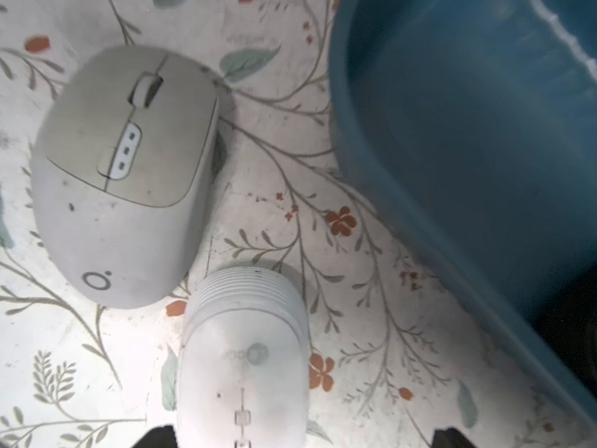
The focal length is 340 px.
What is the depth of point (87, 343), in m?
0.164
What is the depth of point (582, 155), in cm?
18.8
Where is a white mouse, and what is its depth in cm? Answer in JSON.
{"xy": [243, 364], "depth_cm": 14.1}
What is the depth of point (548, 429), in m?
0.191
